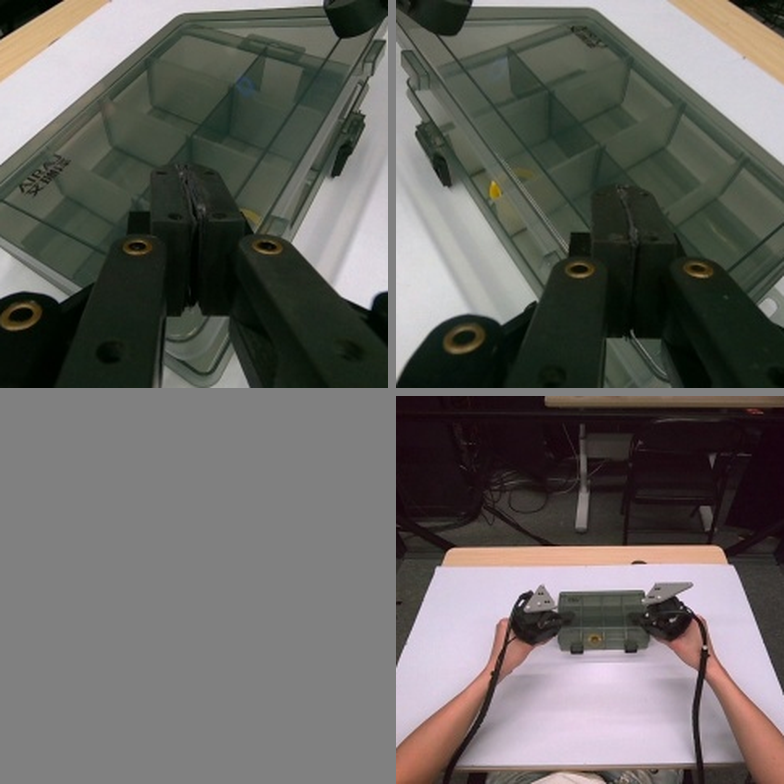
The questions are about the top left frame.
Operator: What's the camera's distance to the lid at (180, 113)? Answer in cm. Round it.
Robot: ~25 centimetres.
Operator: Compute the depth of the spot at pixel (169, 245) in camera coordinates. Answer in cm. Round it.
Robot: ~8 centimetres.
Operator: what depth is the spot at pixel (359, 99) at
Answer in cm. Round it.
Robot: ~21 centimetres.
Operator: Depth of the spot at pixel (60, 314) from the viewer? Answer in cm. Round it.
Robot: ~6 centimetres.
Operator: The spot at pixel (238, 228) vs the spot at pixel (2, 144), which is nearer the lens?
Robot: The spot at pixel (238, 228).
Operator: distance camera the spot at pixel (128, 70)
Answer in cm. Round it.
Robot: ~22 centimetres.
